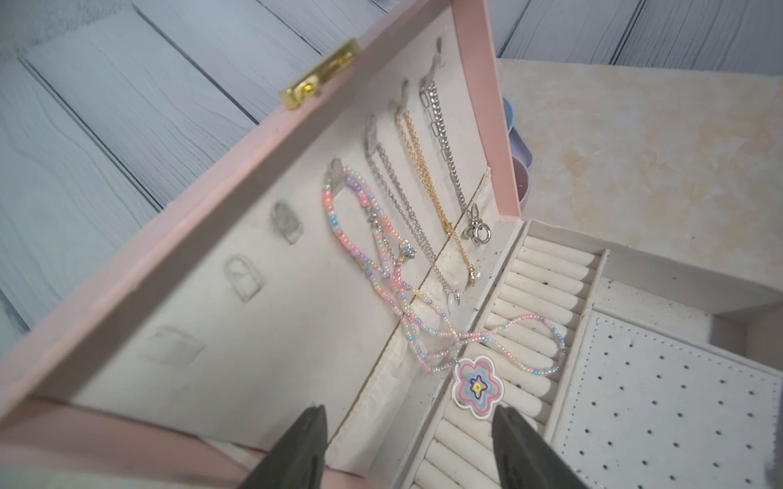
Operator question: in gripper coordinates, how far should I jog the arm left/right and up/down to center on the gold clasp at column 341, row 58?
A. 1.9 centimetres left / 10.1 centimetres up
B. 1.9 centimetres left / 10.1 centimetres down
A.
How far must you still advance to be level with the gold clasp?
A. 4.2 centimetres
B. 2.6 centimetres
A.
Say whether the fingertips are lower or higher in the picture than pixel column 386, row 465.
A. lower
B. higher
B.
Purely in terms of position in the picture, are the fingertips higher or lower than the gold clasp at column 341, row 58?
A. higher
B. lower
B.
